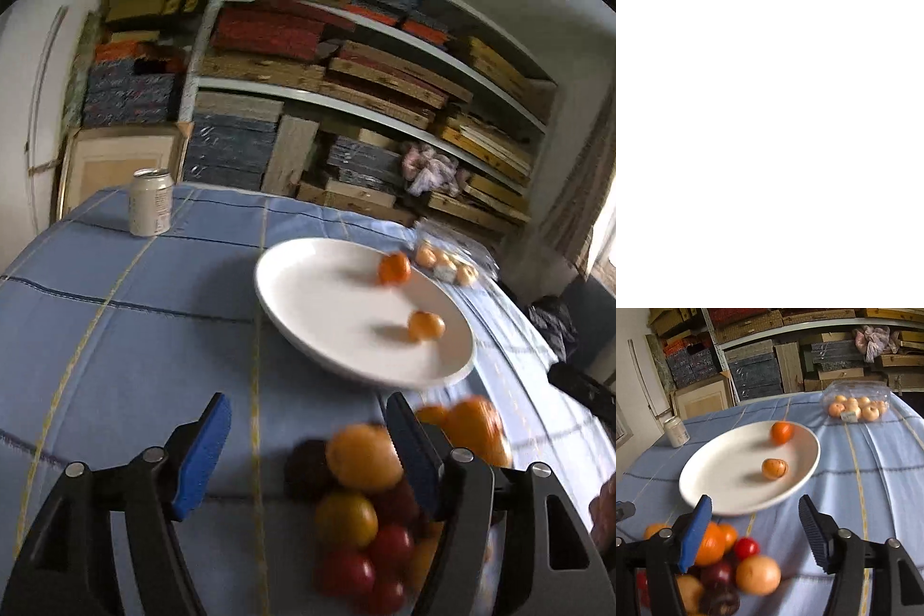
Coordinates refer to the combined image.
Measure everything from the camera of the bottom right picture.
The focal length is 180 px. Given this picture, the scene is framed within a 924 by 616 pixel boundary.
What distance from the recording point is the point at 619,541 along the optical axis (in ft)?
0.19

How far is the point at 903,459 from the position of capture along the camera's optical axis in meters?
0.25

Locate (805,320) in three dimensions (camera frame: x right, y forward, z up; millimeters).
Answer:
(272, 915, 957)

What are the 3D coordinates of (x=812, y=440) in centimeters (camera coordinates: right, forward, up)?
(7.4, 30.5, 3.7)

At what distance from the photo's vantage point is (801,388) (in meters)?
1.29

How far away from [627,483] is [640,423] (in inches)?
44.41

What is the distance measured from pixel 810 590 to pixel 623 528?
36.5 cm

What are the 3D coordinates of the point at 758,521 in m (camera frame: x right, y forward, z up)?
(-0.015, 0.234, -0.082)

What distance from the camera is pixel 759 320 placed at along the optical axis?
3.167ft

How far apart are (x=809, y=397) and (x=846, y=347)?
2.784 ft

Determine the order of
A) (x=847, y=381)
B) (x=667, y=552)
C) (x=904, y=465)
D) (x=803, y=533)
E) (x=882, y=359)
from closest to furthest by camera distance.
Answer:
(x=667, y=552)
(x=803, y=533)
(x=904, y=465)
(x=847, y=381)
(x=882, y=359)

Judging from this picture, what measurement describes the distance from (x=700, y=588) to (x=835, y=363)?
1355 millimetres

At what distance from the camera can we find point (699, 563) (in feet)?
0.48

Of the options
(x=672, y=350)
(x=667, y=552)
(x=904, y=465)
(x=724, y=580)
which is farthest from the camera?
(x=672, y=350)

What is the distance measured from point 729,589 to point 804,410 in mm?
461

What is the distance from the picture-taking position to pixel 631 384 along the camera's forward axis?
1048 mm

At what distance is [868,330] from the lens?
855mm

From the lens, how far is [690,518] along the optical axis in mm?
88

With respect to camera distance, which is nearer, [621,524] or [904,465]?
[904,465]

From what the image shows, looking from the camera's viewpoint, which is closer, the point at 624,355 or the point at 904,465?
the point at 904,465

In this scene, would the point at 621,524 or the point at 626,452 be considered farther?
the point at 626,452

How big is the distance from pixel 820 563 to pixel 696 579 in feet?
0.49

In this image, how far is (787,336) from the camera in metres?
1.13
